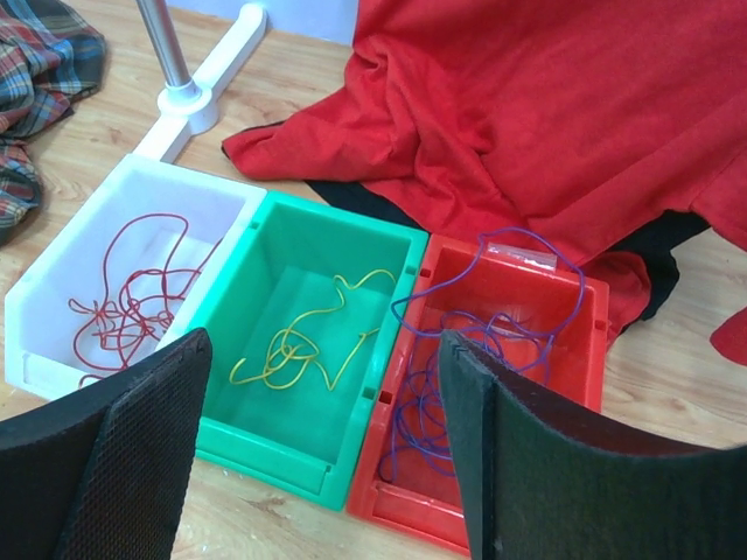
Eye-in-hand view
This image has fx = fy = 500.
Please say distance from gripper finger tip until the red bin at pixel (593,351). Use mm. Answer: 212
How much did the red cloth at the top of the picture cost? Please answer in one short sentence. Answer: I can't tell its price from a photo.
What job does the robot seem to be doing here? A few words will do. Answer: Sorting cords into bins
How far are the tips of the gripper jaws from the green bin at pixel (346,233) in mm? Answer: 216
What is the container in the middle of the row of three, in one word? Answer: Bin
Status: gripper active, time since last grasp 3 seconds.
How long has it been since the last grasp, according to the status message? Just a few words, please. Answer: 3 seconds
From the wrist camera view, how far is the white bin at pixel (200,200) from the fingertips in mm? Answer: 263
